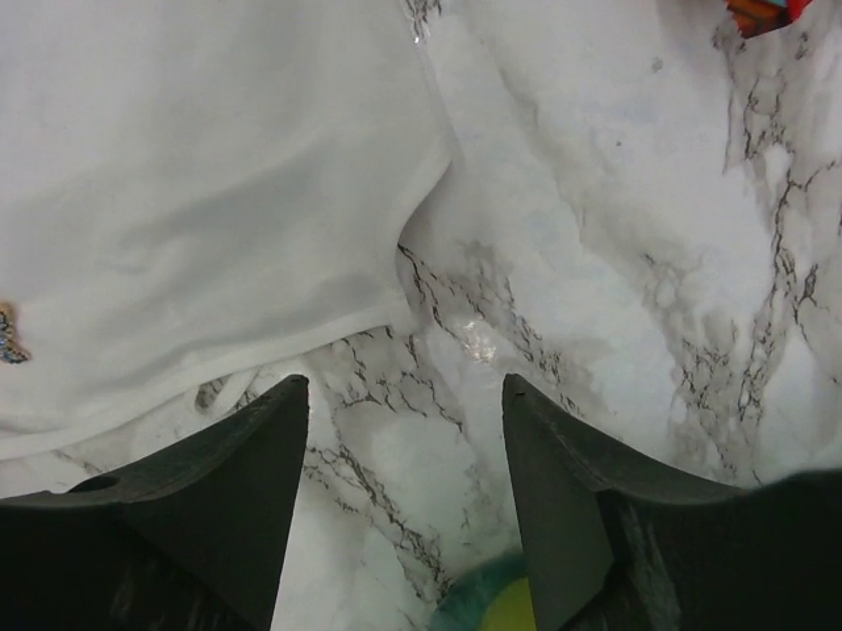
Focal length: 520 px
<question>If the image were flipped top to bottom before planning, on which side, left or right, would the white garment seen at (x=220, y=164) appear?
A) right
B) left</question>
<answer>B</answer>
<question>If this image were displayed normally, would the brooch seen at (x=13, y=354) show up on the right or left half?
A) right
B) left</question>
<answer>B</answer>
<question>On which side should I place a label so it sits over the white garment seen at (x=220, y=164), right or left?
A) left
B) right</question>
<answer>A</answer>
